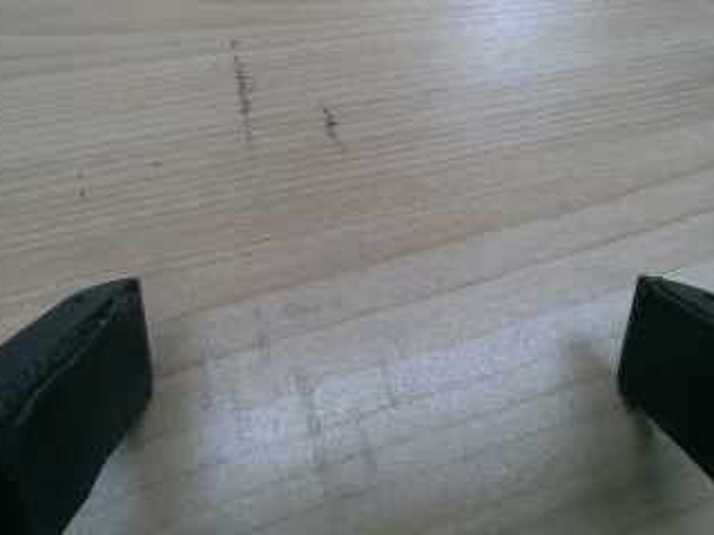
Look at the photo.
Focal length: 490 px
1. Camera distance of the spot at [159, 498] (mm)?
In this image, the depth of the spot at [159, 498] is roughly 91 mm.
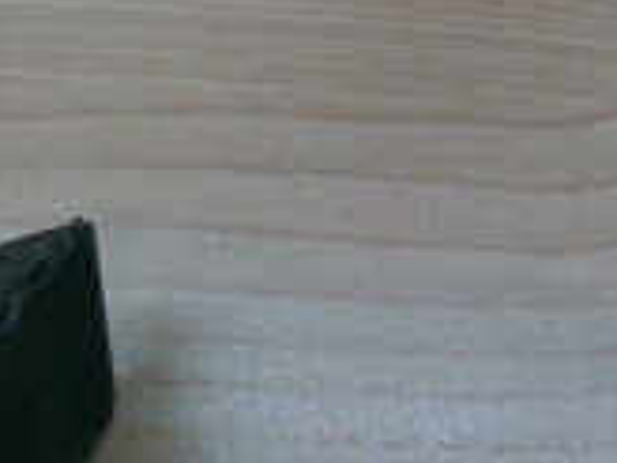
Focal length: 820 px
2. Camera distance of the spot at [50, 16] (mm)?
In this image, the depth of the spot at [50, 16] is roughly 128 mm.
